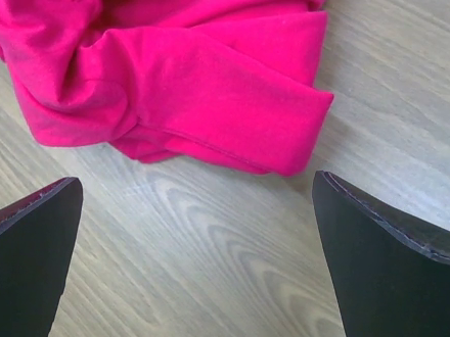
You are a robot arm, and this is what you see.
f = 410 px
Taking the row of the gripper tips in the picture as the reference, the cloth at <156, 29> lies above it.
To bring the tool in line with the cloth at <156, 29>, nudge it left.
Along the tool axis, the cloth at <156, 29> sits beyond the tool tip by 12.2cm.
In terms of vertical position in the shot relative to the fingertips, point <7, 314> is further down.
